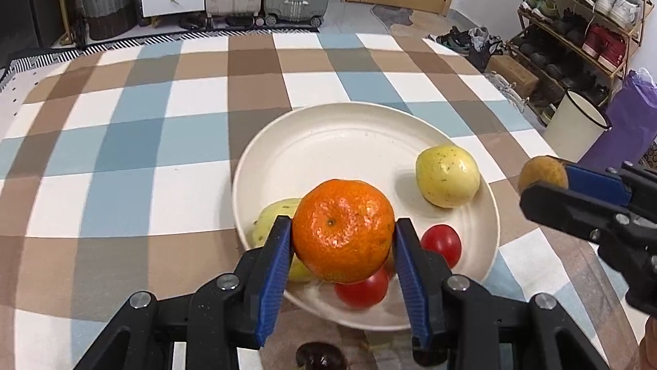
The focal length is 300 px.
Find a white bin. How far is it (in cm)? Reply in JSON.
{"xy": [576, 124], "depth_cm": 101.1}
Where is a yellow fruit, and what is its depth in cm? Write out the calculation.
Position in the image: (448, 175)
Endpoints: (438, 145), (457, 207)
Size in pixels = √((457 − 438)² + (207 − 145)²) = 65 px
Real size ≈ 5.5 cm
Depth = focal length × real size / size in pixels = 300 × 5.5 / 65 = 25.4 cm
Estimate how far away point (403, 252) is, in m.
0.096
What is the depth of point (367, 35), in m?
0.513
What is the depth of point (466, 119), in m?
0.380
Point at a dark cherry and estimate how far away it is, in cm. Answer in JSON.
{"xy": [320, 364], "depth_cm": 14.1}
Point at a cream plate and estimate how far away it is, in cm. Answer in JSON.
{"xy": [351, 144], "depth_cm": 29.7}
